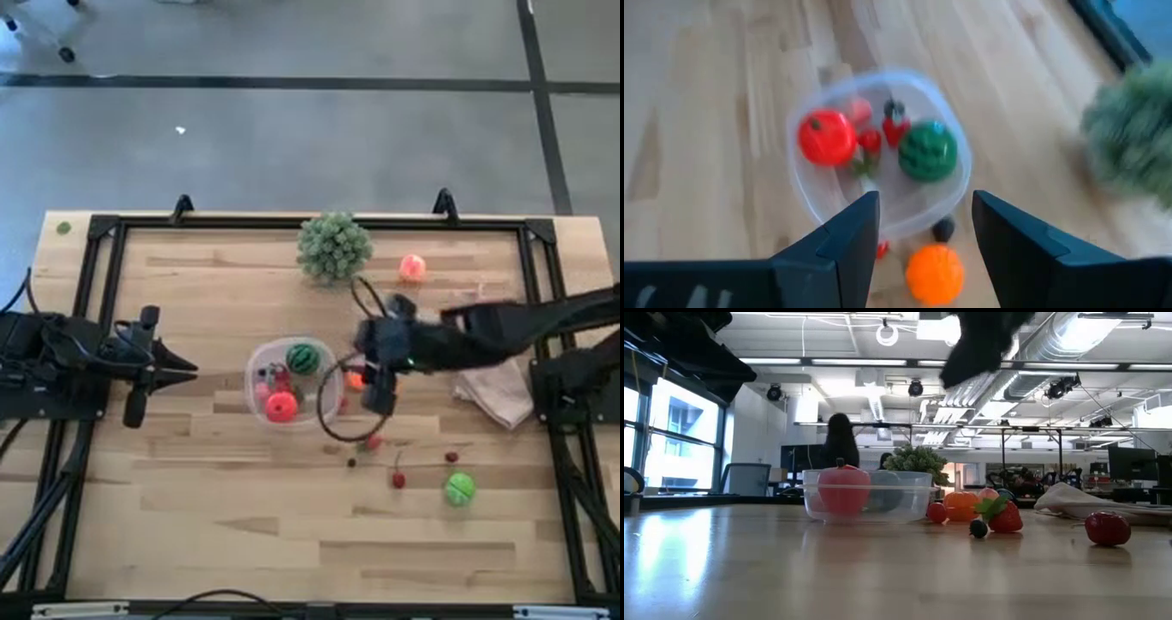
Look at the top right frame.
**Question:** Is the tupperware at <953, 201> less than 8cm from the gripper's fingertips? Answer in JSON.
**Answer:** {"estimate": false}

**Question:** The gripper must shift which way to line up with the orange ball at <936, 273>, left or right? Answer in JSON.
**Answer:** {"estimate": "right"}

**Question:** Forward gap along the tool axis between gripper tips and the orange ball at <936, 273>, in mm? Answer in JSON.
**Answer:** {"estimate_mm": 95}

